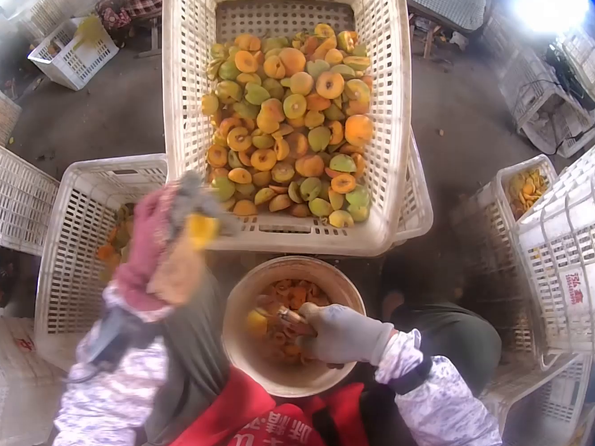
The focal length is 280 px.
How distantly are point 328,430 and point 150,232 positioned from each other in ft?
1.150

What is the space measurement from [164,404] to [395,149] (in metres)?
0.485

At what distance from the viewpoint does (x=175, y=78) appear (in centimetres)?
33.3

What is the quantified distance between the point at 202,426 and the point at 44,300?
51.7cm

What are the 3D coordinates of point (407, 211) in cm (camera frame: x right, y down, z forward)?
(24.6, -2.9, 57.9)

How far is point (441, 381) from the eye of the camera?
0.782 ft

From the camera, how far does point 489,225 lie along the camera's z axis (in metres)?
0.593

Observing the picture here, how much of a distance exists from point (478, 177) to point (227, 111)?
0.916 metres

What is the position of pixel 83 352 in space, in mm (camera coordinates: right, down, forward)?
(-219, 136, 199)

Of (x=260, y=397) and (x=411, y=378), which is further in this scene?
(x=260, y=397)

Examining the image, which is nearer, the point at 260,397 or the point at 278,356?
the point at 260,397

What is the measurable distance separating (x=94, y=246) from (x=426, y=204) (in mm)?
864

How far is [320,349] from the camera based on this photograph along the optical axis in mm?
301

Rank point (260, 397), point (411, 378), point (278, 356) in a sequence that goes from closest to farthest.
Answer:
point (411, 378), point (260, 397), point (278, 356)

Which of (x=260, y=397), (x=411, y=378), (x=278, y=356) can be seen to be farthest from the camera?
(x=278, y=356)

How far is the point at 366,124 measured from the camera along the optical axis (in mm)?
456

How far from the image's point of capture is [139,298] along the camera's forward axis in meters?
0.220

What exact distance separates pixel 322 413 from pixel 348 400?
0.155ft

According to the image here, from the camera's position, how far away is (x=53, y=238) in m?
0.477

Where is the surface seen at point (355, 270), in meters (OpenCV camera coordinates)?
(0.159, 0.126, 0.730)

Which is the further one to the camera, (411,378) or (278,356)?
(278,356)

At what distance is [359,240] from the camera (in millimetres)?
455

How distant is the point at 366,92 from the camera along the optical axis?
435 mm
